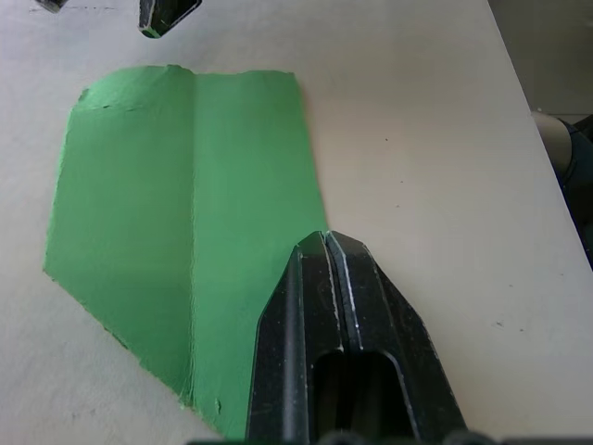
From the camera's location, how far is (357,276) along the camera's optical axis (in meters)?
0.069

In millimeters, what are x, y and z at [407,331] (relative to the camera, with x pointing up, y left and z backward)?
(-19, -19, -63)

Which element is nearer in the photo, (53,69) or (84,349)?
(84,349)

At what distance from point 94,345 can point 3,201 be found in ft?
0.179

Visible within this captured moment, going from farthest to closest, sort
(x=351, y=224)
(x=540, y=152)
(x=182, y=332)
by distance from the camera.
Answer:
1. (x=540, y=152)
2. (x=351, y=224)
3. (x=182, y=332)

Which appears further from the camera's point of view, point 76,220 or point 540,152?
point 540,152

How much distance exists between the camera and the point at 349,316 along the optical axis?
0.205ft

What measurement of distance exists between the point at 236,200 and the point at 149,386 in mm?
52

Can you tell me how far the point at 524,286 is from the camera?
0.106 m

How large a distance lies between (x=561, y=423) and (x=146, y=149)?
13.5 centimetres

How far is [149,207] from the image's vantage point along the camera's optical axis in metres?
0.102

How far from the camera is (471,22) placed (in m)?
0.166

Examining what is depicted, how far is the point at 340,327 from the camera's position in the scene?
6.1 cm

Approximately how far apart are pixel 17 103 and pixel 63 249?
66 millimetres

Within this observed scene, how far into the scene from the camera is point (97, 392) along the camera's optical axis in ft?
0.280

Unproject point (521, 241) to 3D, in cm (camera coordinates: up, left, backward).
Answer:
(-0.6, -7.0, -11.3)

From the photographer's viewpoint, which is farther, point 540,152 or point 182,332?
point 540,152

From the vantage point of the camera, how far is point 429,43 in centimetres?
15.7

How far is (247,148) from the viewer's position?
0.115 meters

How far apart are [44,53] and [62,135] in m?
0.047

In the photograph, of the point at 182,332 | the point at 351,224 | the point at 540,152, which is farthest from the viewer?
the point at 540,152

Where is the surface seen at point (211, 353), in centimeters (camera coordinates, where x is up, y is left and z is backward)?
(-3.1, 2.0, -8.5)

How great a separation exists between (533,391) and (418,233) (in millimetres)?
50
